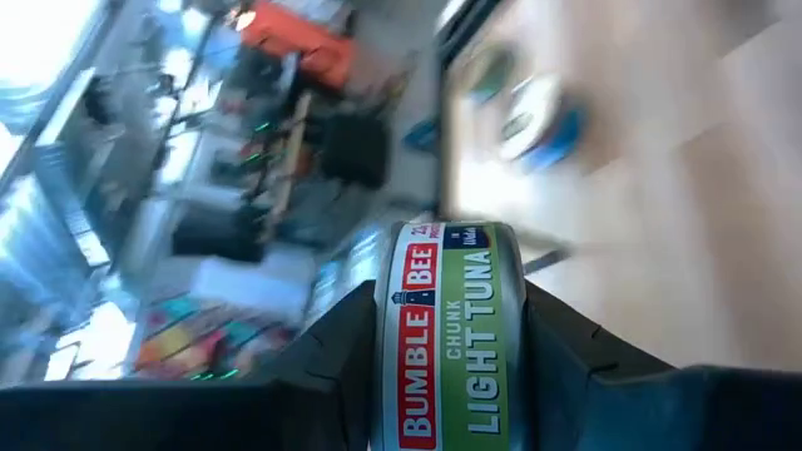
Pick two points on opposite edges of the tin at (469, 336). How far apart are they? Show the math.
True size ≈ 2.8 cm
Endpoints: (377, 336), (520, 336)
Apparent size = 520 - 377 = 143 px
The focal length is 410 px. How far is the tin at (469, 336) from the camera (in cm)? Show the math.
Distance = focal length · true size / apparent size = 410 · 2.8 / 143 = 8.0 cm
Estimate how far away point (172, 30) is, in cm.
404.8
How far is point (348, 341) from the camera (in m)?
0.070
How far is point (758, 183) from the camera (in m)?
0.247
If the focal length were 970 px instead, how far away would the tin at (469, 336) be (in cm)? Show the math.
Distance = focal length · true size / apparent size = 970 · 2.8 / 143 = 19.0 cm
